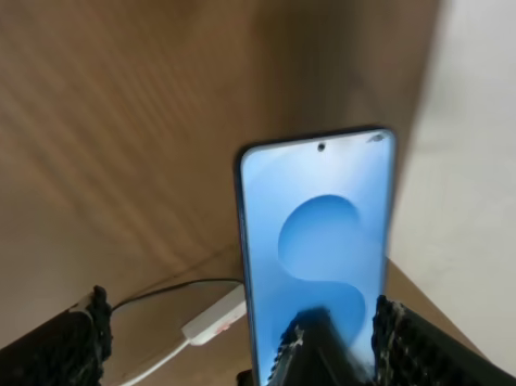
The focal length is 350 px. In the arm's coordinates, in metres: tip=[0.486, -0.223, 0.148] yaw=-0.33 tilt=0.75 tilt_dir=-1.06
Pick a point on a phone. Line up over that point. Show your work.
Phone: pixel (314, 179)
Where the gripper would land: (66, 54)
Gap right in the image ≈ 0.064 m
Gap up in the image ≈ -0.024 m
Image right, in the arm's axes = (cos(yaw), sin(yaw)) = (cos(-0.33), sin(-0.33)) = (0.946, -0.324)
Image up, in the arm's axes = (-sin(yaw), cos(yaw)) = (0.324, 0.946)
Move = gap right * image right + gap up * image up = 0.064 * (0.946, -0.324) + (-0.024) * (0.324, 0.946) = (0.053, -0.043) m
Goal = tip + move = (0.486, -0.223) + (0.053, -0.043) = (0.539, -0.266) m
Length of the move = sqrt(0.053^2 + (-0.043)^2) = 0.068 m
Lined up to begin with (within 0.02 m)? 0.068 >= 0.02, so no
